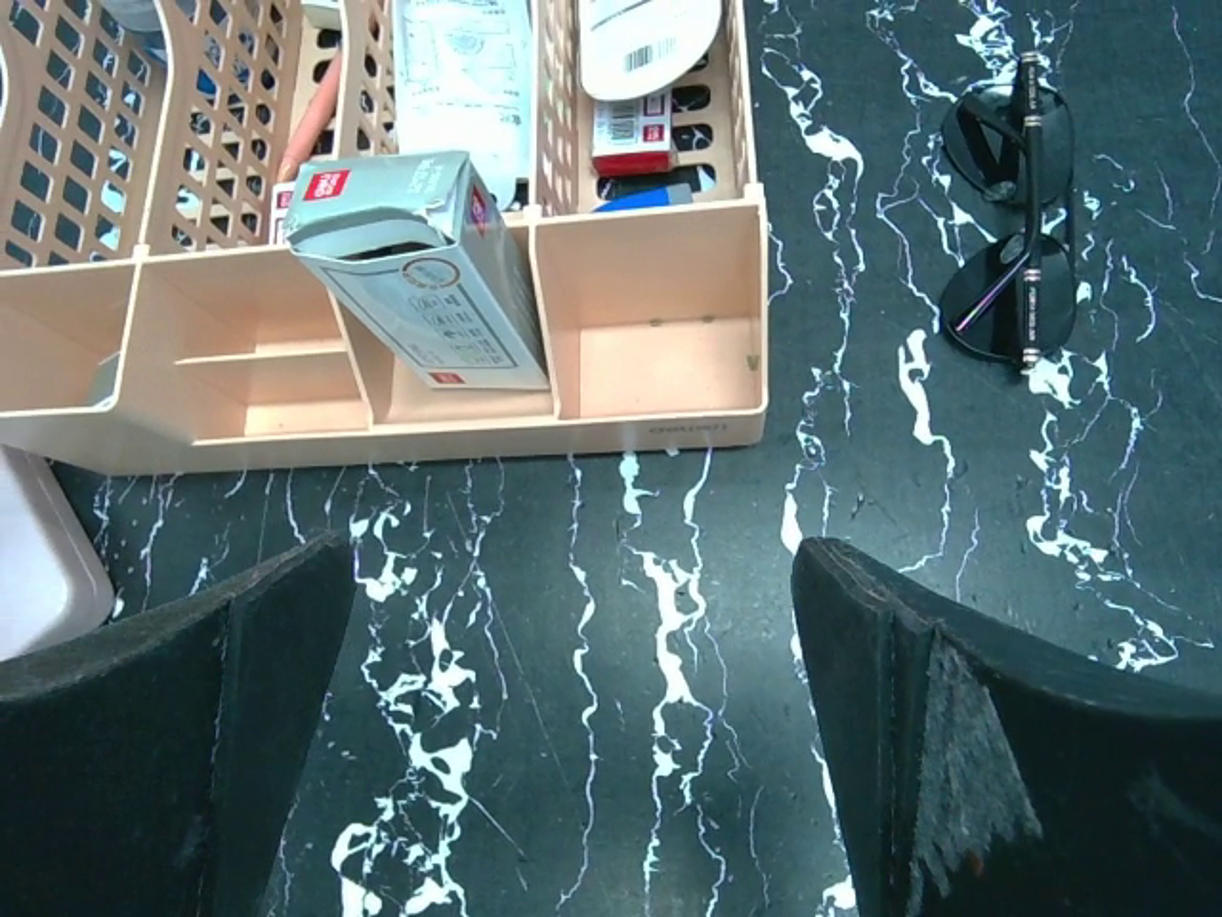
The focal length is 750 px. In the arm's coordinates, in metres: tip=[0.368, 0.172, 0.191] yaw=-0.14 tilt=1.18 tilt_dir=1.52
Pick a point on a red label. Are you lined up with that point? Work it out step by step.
Red label: pixel (329, 182)
Where the gripper would land, going straight down: (664, 625)
Gap right in the image ≈ -0.080 m
Gap up in the image ≈ 0.117 m
Image right, in the arm's axes = (cos(yaw), sin(yaw)) = (cos(-0.14), sin(-0.14)) = (0.990, -0.140)
Image up, in the arm's axes = (-sin(yaw), cos(yaw)) = (0.140, 0.990)
Move = gap right × image right + gap up × image up = -0.080 × (0.990, -0.140) + 0.117 × (0.140, 0.990) = (-0.063, 0.127) m
Goal = tip + move = (0.368, 0.172) + (-0.063, 0.127) = (0.305, 0.299) m
Length of the move = √((-0.063)² + 0.127²) = 0.142 m
Lined up (within 0.02 m)? 0.142 ≥ 0.02, so no
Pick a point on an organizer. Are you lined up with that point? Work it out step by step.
Organizer: pixel (172, 342)
Where the gripper would land, going straight down: (664, 625)
Gap right in the image ≈ -0.192 m
Gap up in the image ≈ 0.111 m
Image right, in the arm's axes = (cos(yaw), sin(yaw)) = (cos(-0.14), sin(-0.14)) = (0.990, -0.140)
Image up, in the arm's axes = (-sin(yaw), cos(yaw)) = (0.140, 0.990)
Move = gap right × image right + gap up × image up = -0.192 × (0.990, -0.140) + 0.111 × (0.140, 0.990) = (-0.175, 0.137) m
Goal = tip + move = (0.368, 0.172) + (-0.175, 0.137) = (0.193, 0.309) m
Length of the move = √((-0.175)² + 0.137²) = 0.222 m
Lined up (within 0.02 m)? 0.222 ≥ 0.02, so no
